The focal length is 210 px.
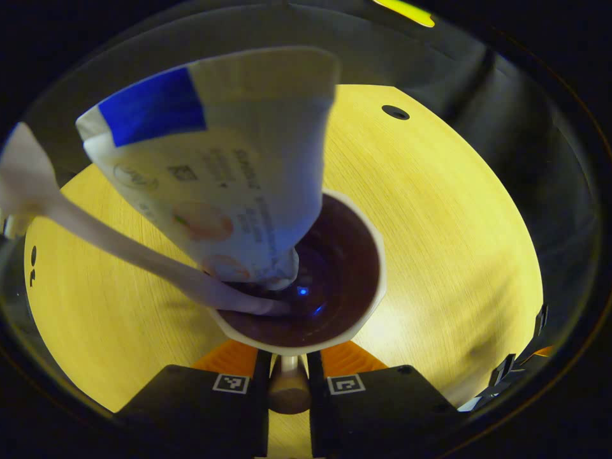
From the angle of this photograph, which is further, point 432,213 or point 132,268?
point 432,213

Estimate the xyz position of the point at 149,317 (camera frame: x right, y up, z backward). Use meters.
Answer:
(-0.146, -0.094, -0.133)

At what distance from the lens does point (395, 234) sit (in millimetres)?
189

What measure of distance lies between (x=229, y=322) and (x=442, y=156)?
35.1cm

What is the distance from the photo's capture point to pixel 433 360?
0.136 meters

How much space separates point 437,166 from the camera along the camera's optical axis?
0.778 feet

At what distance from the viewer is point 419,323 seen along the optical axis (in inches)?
6.14

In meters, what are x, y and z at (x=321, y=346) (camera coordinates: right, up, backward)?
(0.007, -0.049, -0.064)

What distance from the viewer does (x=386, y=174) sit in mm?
217

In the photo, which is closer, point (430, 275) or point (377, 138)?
point (430, 275)

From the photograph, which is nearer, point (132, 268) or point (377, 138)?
point (132, 268)

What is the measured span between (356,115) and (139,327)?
0.412m

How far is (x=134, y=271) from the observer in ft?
0.485

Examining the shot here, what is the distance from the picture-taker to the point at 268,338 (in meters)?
0.070

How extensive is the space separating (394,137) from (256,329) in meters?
0.304

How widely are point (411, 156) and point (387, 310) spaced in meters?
0.221

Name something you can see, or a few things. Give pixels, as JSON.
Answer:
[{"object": "white toothpaste tube", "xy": [216, 172]}, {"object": "white cup", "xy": [347, 255]}, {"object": "white toothbrush", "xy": [126, 245]}]

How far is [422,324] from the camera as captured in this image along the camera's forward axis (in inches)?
6.13
